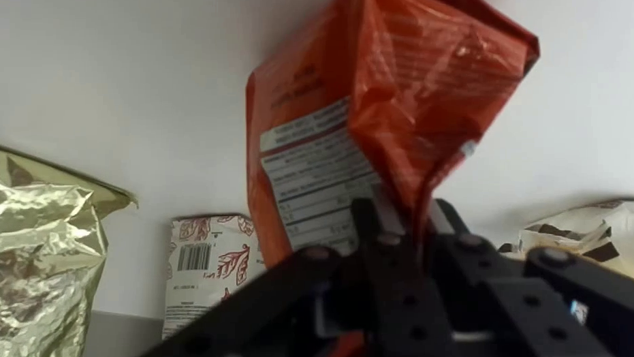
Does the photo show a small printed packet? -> yes
